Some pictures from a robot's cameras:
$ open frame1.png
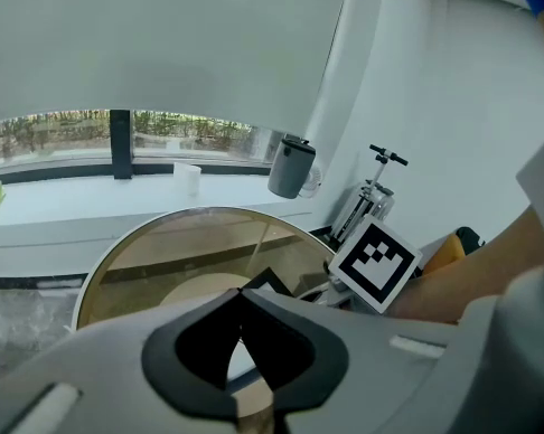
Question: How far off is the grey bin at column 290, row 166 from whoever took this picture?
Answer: Approximately 805 millimetres.

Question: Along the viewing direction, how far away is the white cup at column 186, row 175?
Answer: Approximately 564 millimetres.

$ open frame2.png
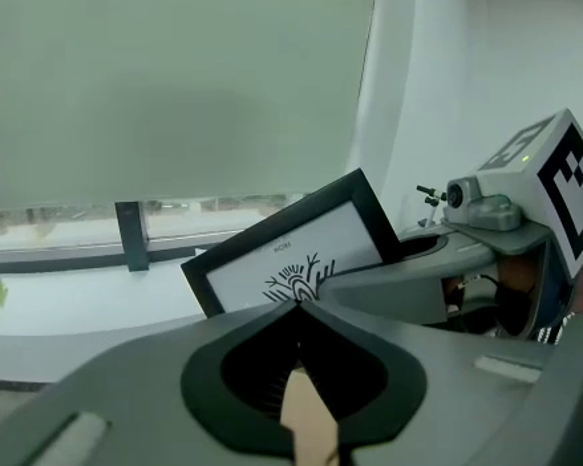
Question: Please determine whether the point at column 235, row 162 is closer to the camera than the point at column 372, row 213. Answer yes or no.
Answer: No.

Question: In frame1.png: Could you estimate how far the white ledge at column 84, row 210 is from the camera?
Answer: Approximately 340 millimetres.

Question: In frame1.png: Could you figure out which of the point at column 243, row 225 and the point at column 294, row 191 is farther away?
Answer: The point at column 294, row 191.

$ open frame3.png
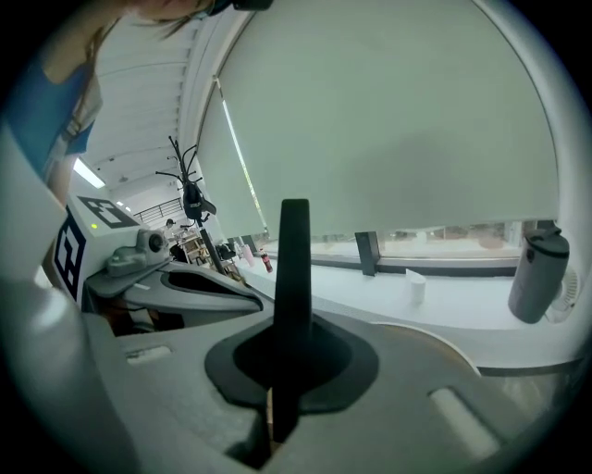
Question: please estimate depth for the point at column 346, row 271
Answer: Approximately 881 millimetres.

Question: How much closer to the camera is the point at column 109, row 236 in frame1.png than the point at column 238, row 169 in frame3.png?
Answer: 866 millimetres.

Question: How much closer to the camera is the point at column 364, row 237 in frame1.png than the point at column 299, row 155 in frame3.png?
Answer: 576 millimetres.

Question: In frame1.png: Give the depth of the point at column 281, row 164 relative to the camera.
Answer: Approximately 823 millimetres.

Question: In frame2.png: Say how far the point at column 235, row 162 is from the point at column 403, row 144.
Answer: Approximately 759 millimetres.

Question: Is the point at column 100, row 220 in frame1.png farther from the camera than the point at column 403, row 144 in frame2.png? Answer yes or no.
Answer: No.

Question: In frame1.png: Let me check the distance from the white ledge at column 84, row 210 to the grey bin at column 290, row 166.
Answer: Approximately 858 millimetres.

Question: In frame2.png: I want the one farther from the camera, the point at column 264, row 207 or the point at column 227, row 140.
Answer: The point at column 264, row 207.

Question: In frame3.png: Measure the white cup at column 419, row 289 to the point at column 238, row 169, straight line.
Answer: Approximately 1622 millimetres.

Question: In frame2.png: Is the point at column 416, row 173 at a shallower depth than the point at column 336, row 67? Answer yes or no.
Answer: No.

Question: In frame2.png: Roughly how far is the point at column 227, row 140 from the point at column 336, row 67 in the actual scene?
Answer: Approximately 558 millimetres.

